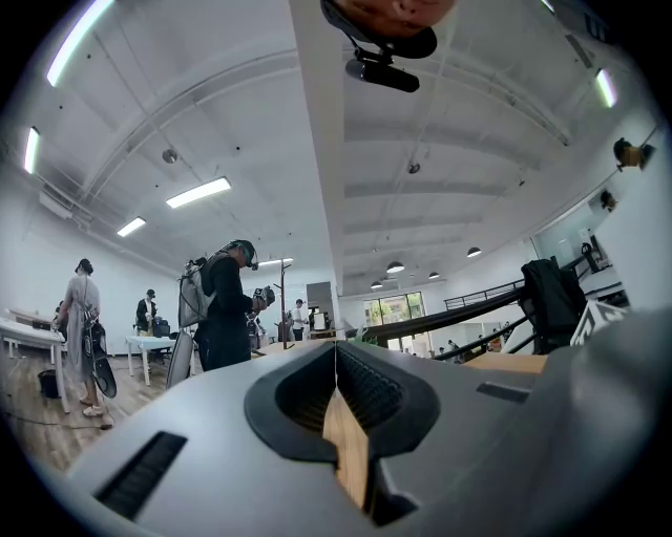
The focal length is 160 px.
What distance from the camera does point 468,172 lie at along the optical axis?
3019mm

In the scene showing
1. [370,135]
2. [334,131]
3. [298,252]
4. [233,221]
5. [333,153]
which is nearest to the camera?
[334,131]

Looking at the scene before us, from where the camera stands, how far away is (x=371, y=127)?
208.9 centimetres

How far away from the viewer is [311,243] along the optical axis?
19.447 ft

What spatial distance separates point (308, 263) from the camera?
6677 mm

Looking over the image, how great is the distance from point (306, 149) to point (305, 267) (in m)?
4.769

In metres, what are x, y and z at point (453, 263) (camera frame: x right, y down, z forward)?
(5.890, -0.135, 6.951)

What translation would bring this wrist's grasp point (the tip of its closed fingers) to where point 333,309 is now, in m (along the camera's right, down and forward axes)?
(-0.121, 1.671, 6.020)

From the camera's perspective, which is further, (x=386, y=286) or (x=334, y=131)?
(x=386, y=286)

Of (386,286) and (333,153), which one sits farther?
(386,286)

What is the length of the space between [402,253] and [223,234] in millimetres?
7223

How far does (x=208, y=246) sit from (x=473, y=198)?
9.263 metres

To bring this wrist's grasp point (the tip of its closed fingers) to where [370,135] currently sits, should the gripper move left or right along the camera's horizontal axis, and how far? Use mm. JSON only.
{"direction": "right", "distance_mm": 554}

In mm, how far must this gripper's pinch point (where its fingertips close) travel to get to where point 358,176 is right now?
3778

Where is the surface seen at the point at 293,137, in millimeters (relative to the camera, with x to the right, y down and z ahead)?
(-717, -2164, 2184)

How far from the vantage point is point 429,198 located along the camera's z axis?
398.9 centimetres

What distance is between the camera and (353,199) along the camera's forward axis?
3.842m

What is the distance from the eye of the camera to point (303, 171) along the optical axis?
9.563ft

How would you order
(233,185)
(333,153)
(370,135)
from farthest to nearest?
(233,185)
(370,135)
(333,153)

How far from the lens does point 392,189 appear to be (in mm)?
3670

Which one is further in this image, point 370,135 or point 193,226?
point 193,226

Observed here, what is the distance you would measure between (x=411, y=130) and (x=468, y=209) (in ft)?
13.574

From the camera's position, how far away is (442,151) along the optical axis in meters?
2.534

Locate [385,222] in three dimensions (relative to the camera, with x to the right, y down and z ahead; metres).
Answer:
(1.658, -1.462, 5.067)

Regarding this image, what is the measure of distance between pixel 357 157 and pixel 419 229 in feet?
12.329

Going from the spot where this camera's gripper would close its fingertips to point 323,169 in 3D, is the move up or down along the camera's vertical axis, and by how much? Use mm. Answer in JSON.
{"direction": "up", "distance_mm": 819}

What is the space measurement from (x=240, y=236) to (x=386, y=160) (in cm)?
474.6
